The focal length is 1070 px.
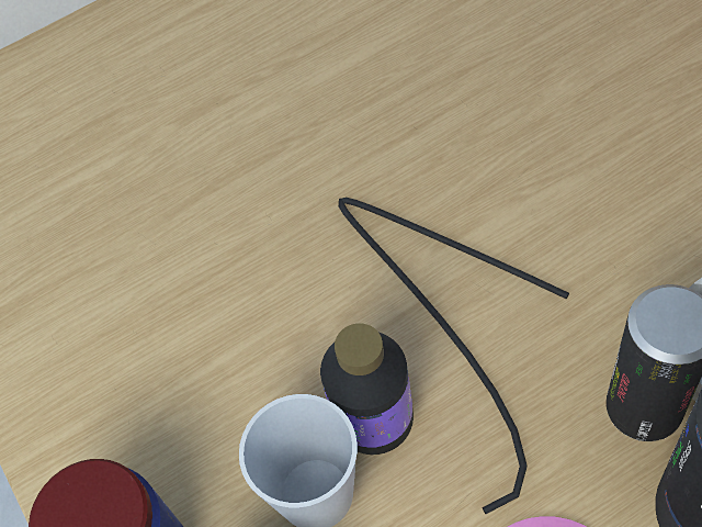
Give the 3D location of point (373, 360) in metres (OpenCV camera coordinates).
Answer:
(0.014, 0.060, 0.655)

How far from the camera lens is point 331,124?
900mm

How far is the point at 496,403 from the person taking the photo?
2.478 feet

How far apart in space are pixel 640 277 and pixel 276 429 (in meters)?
0.30

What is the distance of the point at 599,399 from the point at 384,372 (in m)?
0.18

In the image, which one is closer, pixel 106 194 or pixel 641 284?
pixel 641 284

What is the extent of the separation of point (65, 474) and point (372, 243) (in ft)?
1.00

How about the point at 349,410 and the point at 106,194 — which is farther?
the point at 106,194

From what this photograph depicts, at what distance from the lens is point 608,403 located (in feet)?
2.41

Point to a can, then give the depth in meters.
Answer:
(657, 363), 0.628 meters

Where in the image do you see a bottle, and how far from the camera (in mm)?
(370, 387), 671 mm

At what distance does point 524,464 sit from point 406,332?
13.4 centimetres

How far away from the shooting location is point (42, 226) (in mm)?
877

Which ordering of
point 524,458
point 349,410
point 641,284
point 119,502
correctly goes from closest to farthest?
1. point 119,502
2. point 349,410
3. point 524,458
4. point 641,284

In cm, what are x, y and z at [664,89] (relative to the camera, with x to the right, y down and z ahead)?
(26.0, -14.4, 88.4)

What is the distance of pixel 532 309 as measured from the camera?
794 mm

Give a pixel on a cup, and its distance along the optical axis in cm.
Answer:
(302, 459), 74.3 cm

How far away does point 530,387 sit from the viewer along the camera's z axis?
76.3 cm

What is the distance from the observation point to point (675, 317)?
0.63 metres

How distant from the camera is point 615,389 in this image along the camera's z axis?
0.70m
